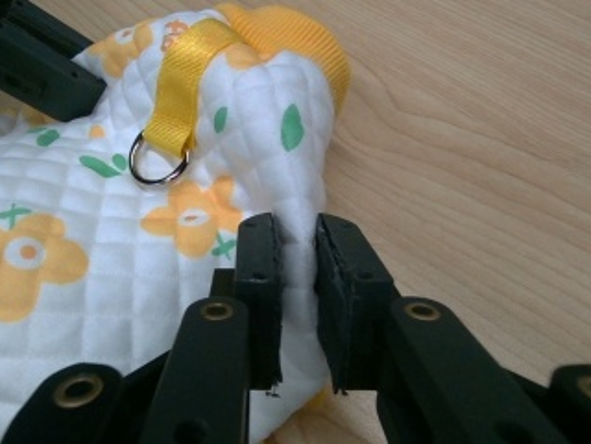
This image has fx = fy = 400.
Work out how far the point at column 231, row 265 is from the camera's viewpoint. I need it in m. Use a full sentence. Relative to the camera, the point at column 231, row 265 sits at a depth of 0.093 m.
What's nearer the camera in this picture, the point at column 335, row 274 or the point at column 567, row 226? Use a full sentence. Of the point at column 567, row 226 and the point at column 335, row 274, the one nearer the lens is the point at column 335, row 274.
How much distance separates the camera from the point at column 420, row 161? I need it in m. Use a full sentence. The camera depth at the point at column 420, row 161 is 0.164 m.
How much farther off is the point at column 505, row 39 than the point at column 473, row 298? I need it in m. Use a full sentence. The front-to-back separation from the point at column 473, row 298 back to the point at column 505, row 39 is 0.059 m.
